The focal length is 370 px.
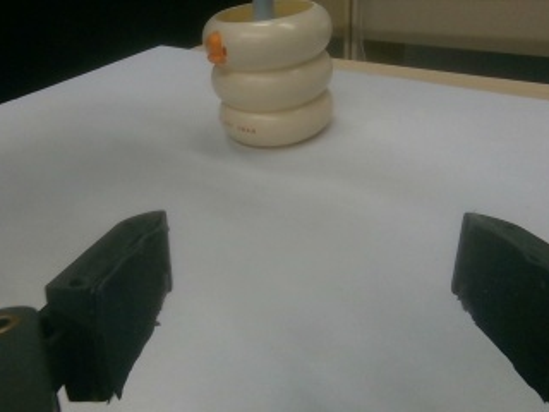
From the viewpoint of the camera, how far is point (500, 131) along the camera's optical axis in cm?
30.9

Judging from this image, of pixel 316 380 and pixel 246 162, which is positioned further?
pixel 246 162

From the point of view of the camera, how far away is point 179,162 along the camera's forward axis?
32.1 centimetres

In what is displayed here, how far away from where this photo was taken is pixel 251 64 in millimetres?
276

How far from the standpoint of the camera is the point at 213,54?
278 millimetres

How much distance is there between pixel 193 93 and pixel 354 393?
37.7 centimetres

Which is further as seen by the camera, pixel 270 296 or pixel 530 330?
pixel 270 296

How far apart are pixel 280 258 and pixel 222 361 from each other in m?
0.069

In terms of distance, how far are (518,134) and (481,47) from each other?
1415 millimetres

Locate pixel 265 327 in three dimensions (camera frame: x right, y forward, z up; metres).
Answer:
(-0.005, 0.186, -0.060)

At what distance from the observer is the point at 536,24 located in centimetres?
131.1

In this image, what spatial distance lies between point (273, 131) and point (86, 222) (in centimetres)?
15.8

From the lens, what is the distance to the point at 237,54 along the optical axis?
0.272 meters

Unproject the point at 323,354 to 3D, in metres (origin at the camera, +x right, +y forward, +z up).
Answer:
(0.023, 0.172, -0.069)

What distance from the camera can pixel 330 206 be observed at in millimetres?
254

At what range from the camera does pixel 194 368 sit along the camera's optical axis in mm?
173

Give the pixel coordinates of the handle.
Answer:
[268,7]

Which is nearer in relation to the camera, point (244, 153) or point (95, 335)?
point (95, 335)
